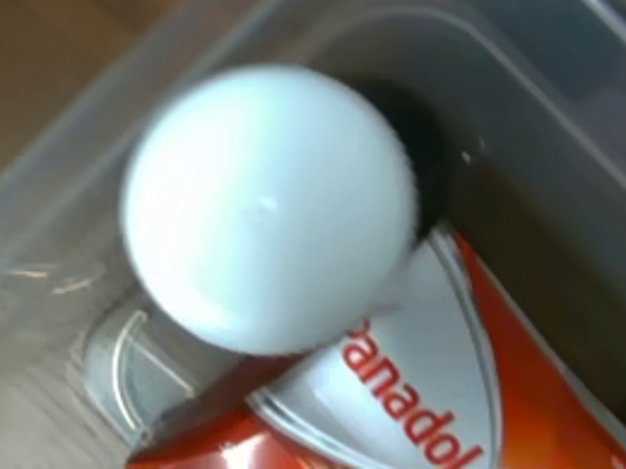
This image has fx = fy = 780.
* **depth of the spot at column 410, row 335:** 15.3 centimetres.
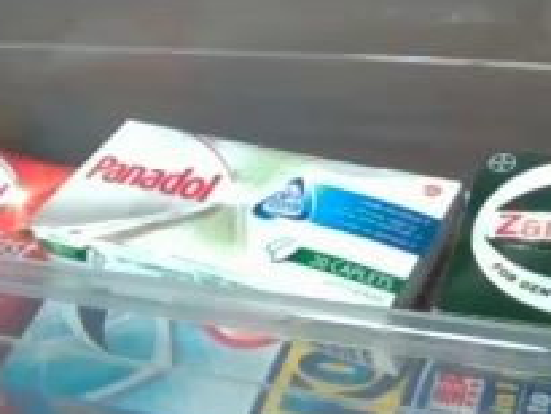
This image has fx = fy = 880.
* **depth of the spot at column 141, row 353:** 21.5 centimetres.
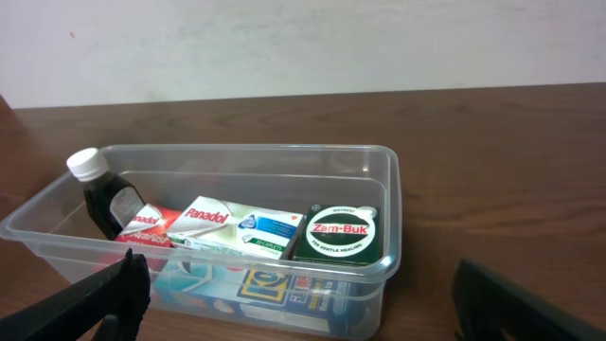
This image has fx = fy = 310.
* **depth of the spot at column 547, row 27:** 46.8 centimetres.
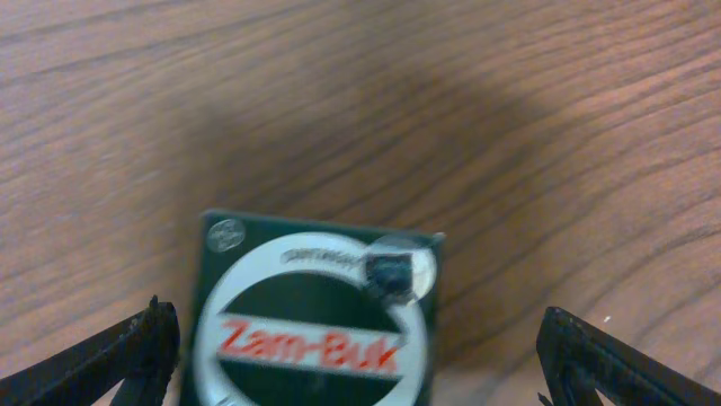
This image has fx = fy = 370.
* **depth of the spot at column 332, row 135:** 12.6 centimetres.
